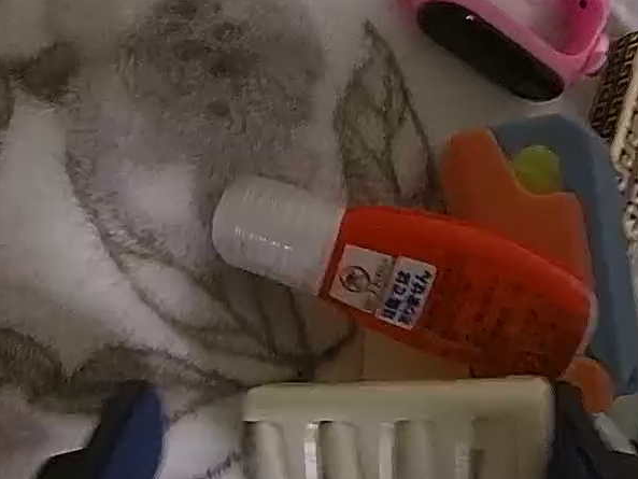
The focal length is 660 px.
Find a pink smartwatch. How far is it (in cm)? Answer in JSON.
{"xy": [452, 9], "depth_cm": 14.5}
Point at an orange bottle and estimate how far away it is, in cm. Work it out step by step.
Location: (428, 281)
Opposite edges: (224, 191), (582, 345)
Apparent span = √((582 - 224)² + (345 - 191)²) = 390 px
Real span ≈ 7.6 cm
Distance from the camera = focal length · real span / apparent span = 660 · 7.6 / 390 = 12.9 cm
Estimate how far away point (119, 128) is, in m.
0.125
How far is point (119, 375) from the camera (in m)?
0.121
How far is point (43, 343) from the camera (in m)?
0.115
